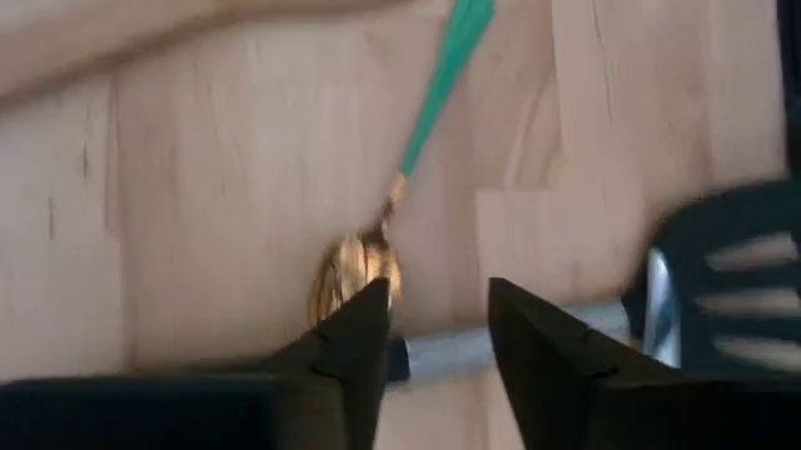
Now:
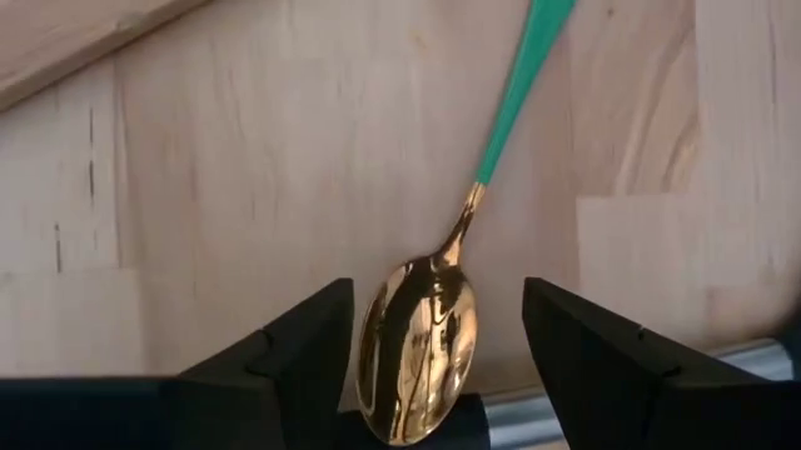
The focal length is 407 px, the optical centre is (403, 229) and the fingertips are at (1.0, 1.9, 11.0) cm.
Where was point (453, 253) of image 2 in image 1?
[383, 232]
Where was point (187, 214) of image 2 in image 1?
[167, 196]
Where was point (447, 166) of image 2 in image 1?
[376, 164]
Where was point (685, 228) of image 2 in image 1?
[556, 216]
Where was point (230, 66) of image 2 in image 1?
[209, 83]
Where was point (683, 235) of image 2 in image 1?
[556, 222]
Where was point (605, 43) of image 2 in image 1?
[495, 79]
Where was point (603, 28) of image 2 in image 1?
[495, 69]
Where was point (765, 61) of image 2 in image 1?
[604, 95]
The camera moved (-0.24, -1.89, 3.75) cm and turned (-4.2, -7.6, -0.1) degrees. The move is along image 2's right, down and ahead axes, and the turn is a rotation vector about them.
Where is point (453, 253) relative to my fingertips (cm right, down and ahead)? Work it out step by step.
In image 1: (383, 232)
Lens distortion: small
Without the rotation = (383, 232) rotated by (4.2, 7.6, 0.1) degrees = (437, 202)
Disparity in y = 202 - 253 = -51 px
Pixels from centre = 202 - 229 = -27 px
Depth = (focal length · move down - pixels from centre · move ahead) / disparity = (407 · (-1.89) - (-27) · 3.75) / (-51) = (-769.23 - (-101.25)) / (-51) = -667.98 / (-51) = 13.1 cm
Right of the camera = (x - centre x) · depth / focal length = (453 - 403) · 13.1 / 407 = 1.6 cm
Down from the camera = (y - centre y) · depth / focal length = (253 - 229) · 13.1 / 407 = 0.8 cm
Offset = (right, down, depth) - fingertips = (1.6, 0.8, 13.1) - (1.0, 1.9, 11.0) = (0.6, -1.1, 2.1) cm
Between the fingers? no
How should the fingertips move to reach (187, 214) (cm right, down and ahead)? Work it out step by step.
In image 1: (167, 196)
Lens distortion: small
Without the rotation = (167, 196) rotated by (4.2, 7.6, 0.1) degrees = (233, 168)
Disparity in x = 233 - 187 = 46 px
Pixels from centre = 233 - 403 = -170 px
Depth = (focal length · move right - pixels from centre · move ahead) / disparity = (407 · (-0.24) - (-170) · 3.75) / 46 = (-97.68 - (-637.5)) / 46 = 539.82 / 46 = 11.7 cm
Right of the camera = (x - centre x) · depth / focal length = (187 - 403) · 11.7 / 407 = -6.2 cm
Down from the camera = (y - centre y) · depth / focal length = (214 - 229) · 11.7 / 407 = -0.4 cm
Offset = (right, down, depth) - fingertips = (-6.2, -0.4, 11.7) - (1.0, 1.9, 11.0) = (-7.2, -2.3, 0.7) cm
Between the fingers? no
